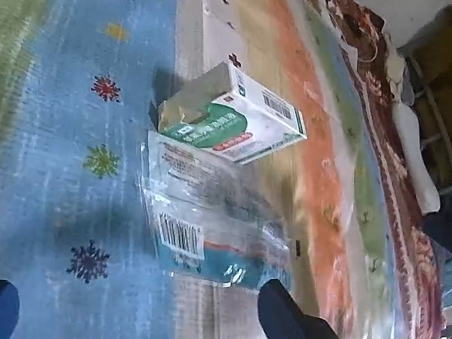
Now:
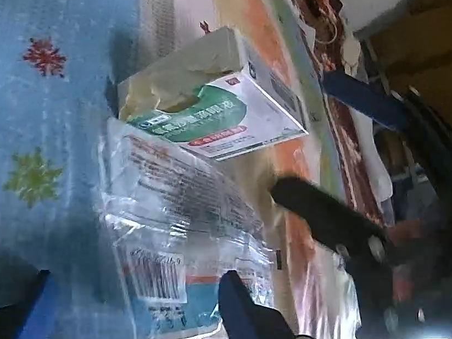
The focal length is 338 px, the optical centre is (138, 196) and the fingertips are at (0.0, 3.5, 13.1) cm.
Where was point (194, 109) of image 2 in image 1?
[208, 120]
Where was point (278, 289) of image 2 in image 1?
[297, 272]
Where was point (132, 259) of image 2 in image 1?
[160, 219]
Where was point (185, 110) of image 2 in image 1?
[202, 122]
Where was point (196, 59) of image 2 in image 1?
[205, 84]
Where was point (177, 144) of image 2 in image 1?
[203, 149]
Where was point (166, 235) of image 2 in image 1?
[189, 211]
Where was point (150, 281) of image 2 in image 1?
[173, 235]
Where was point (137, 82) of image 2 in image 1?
[169, 104]
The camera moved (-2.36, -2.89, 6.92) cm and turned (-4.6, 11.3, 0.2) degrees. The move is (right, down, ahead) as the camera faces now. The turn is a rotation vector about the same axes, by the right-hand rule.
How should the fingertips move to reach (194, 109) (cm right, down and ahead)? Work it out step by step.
In image 1: (208, 120)
Lens distortion: small
Without the rotation = (208, 120) rotated by (4.6, -11.3, -0.2) degrees = (141, 93)
Disparity in x = 141 − 194 = -53 px
Pixels from centre = 141 − 138 = 3 px
Depth = (focal length × move right − pixels from centre × move ahead) ÷ disparity = (338 × (-2.36) − 3 × 6.92) ÷ (-53) = (-797.68 − 20.76) ÷ (-53) = -818.44 ÷ (-53) = 15.4 cm
Right of the camera ≈ 2.6 cm
Down from the camera ≈ -4.2 cm
From the fingertips = (right, down, depth) − fingertips = (2.6, -4.2, 15.4) − (0.0, 3.5, 13.1) = (2.6, -7.7, 2.3) cm
Between the fingers? no
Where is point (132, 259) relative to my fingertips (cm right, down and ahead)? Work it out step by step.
In image 1: (160, 219)
Lens distortion: small
Without the rotation = (160, 219) rotated by (4.6, -11.3, -0.2) degrees = (93, 192)
Disparity in y = 192 − 259 = -67 px
Pixels from centre = 192 − 196 = -4 px
Depth = (focal length × move down − pixels from centre × move ahead) ÷ disparity = (338 × (-2.89) − (-4) × 6.92) ÷ (-67) = (-976.82 − (-27.68)) ÷ (-67) = -949.14 ÷ (-67) = 14.2 cm
Right of the camera = (x − centre x) × depth ÷ focal length = (132 − 138) × 14.2 ÷ 338 = -0.3 cm
Down from the camera = (y − centre y) × depth ÷ focal length = (259 − 196) × 14.2 ÷ 338 = 2.6 cm
From the fingertips = (right, down, depth) − fingertips = (-0.3, 2.6, 14.2) − (0.0, 3.5, 13.1) = (-0.3, -0.9, 1.1) cm
Between the fingers? maybe
